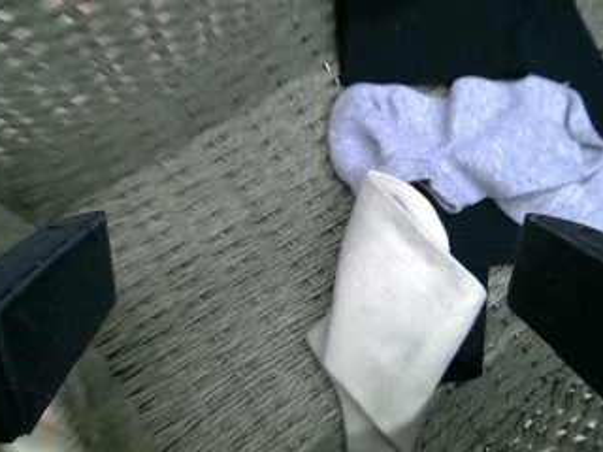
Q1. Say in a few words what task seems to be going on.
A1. Picking up or sorting socks

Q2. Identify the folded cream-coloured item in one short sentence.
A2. It looks like a folded cream sock.

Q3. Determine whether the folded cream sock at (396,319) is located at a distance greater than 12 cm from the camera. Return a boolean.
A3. True

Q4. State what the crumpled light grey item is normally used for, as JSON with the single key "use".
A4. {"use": "keeping a foot warm and covered"}

